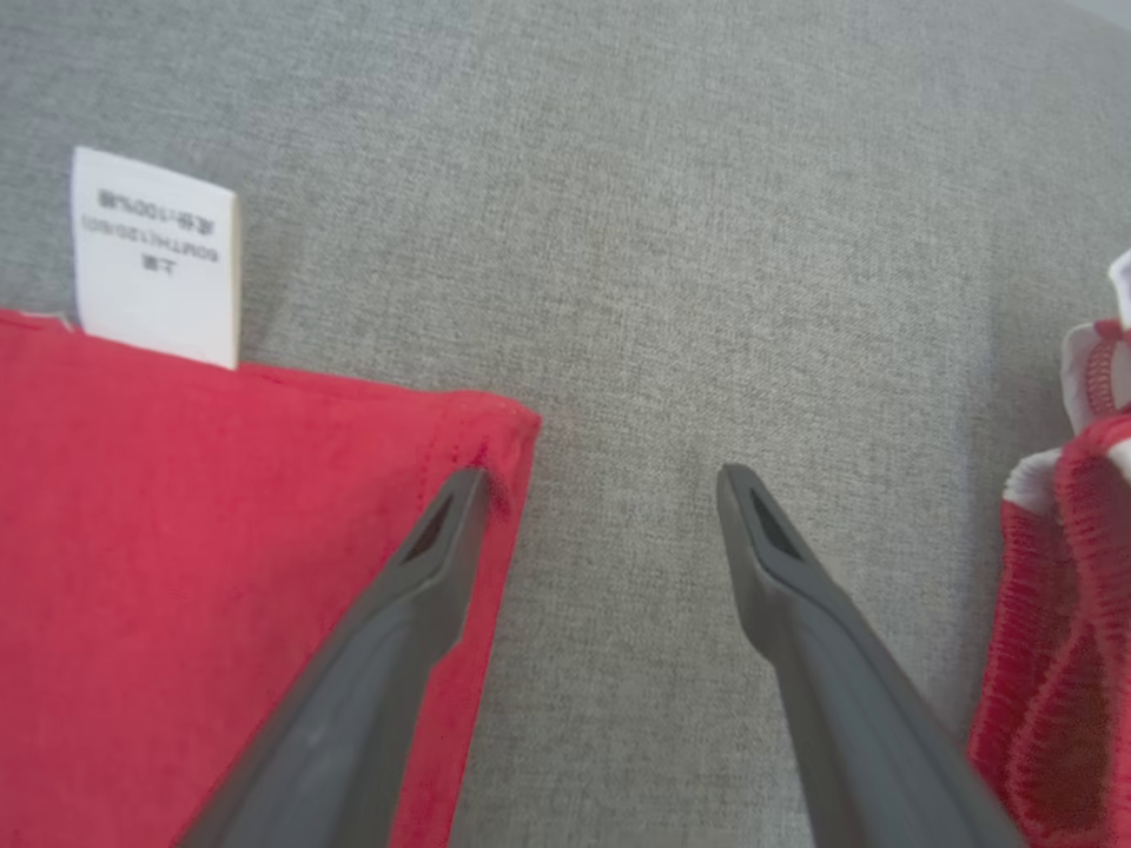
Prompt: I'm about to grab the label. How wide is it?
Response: 28 millimetres

